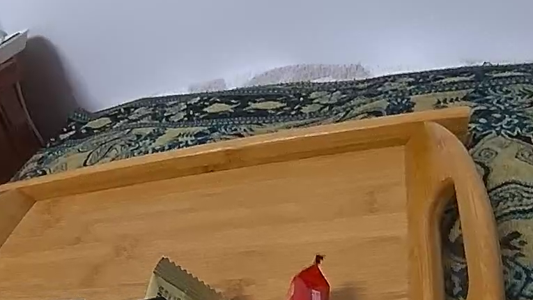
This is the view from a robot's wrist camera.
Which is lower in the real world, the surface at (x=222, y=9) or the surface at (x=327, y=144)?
The surface at (x=327, y=144) is lower.

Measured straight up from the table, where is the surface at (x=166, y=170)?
It's 16 millimetres up.

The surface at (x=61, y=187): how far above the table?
Its height is 15 millimetres.

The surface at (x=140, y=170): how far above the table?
Its height is 20 millimetres.

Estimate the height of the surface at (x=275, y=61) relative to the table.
Its height is 0 millimetres.

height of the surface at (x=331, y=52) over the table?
Its height is 0 millimetres.

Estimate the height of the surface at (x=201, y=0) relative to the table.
It's 88 millimetres up.

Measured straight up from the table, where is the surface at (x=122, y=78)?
Its height is 17 millimetres.

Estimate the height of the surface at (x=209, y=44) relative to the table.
It's 37 millimetres up.

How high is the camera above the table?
It's 164 millimetres up.

